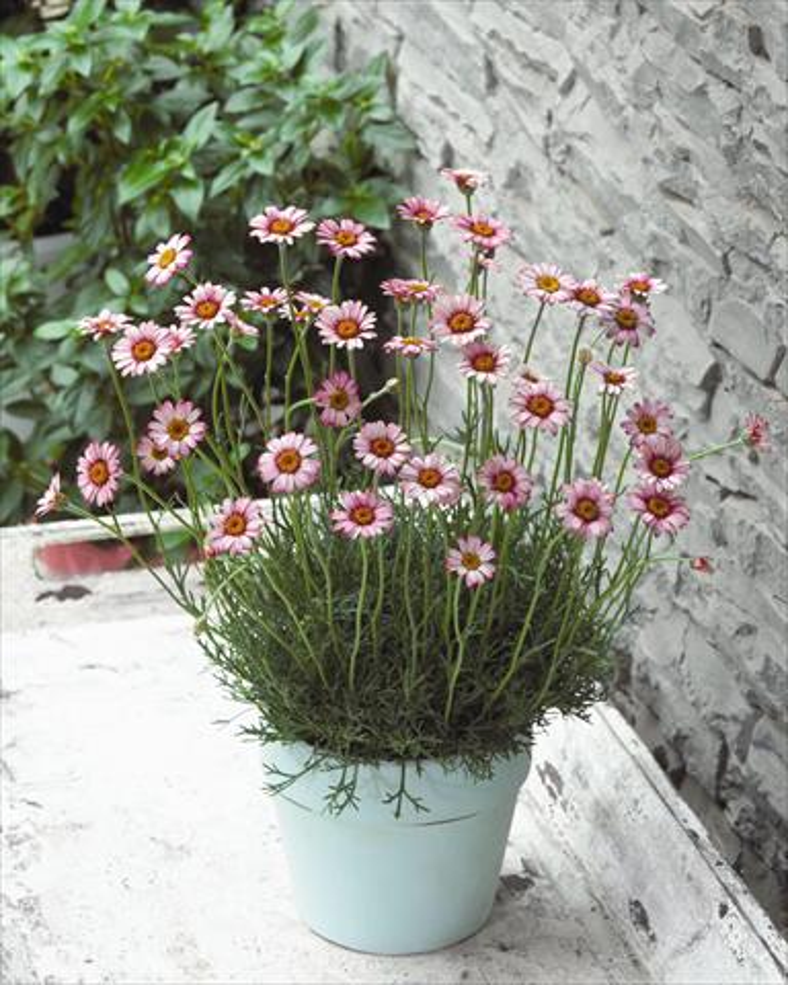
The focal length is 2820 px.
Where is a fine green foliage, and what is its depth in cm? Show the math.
Location: (409, 639)
Edges: (200, 635), (606, 643)
Span in the image = sqrt((606 - 200)**2 + (643 - 635)**2) = 406 px
Real span ~ 22.8 cm
Depth = focal length * real span / span in the image = 2820 * 22.8 / 406 = 158.4 cm
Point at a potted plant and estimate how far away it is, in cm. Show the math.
Location: (403, 546)
Edges: (403, 208), (421, 947)
Span in the image = sqrt((421 - 403)**2 + (947 - 208)**2) = 739 px
Real span ~ 41.4 cm
Depth = focal length * real span / span in the image = 2820 * 41.4 / 739 = 158.0 cm
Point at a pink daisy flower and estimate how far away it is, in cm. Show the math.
Location: (280, 224)
Edges: (249, 226), (312, 222)
Span in the image = sqrt((312 - 249)**2 + (226 - 222)**2) = 63 px
Real span ~ 3.5 cm
Depth = focal length * real span / span in the image = 2820 * 3.5 / 63 = 156.7 cm
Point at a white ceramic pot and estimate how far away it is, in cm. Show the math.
Location: (397, 854)
Edges: (288, 852), (503, 850)
Span in the image = sqrt((503 - 288)**2 + (852 - 850)**2) = 215 px
Real span ~ 12.5 cm
Depth = focal length * real span / span in the image = 2820 * 12.5 / 215 = 164.0 cm
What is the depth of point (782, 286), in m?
1.880
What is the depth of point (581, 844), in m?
1.749
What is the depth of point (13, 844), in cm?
172.5
